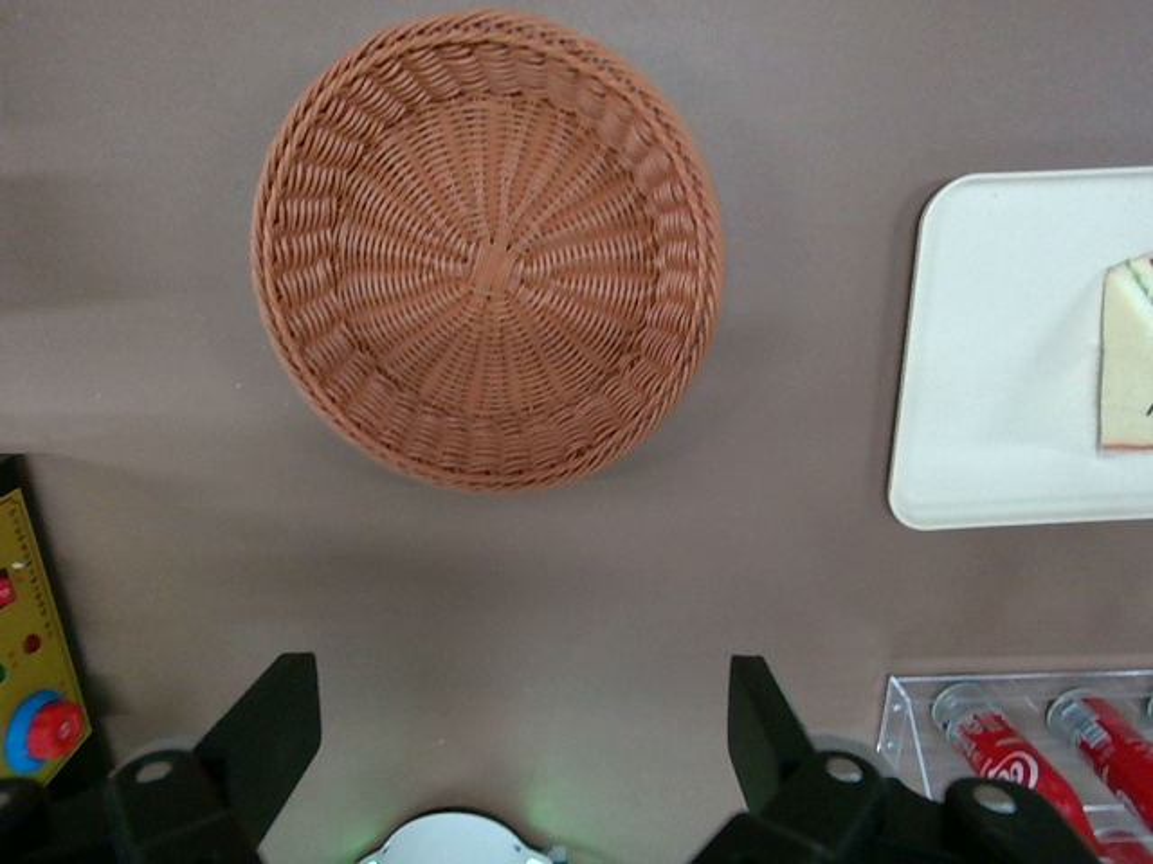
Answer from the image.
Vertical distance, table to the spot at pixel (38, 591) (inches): 1.1
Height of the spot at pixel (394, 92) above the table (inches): 1.4
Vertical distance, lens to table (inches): 19.7
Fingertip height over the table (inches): 14.3
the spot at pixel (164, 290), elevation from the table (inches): 0.0
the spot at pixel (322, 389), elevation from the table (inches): 2.1
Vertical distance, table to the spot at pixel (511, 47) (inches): 2.2
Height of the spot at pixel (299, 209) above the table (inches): 1.6
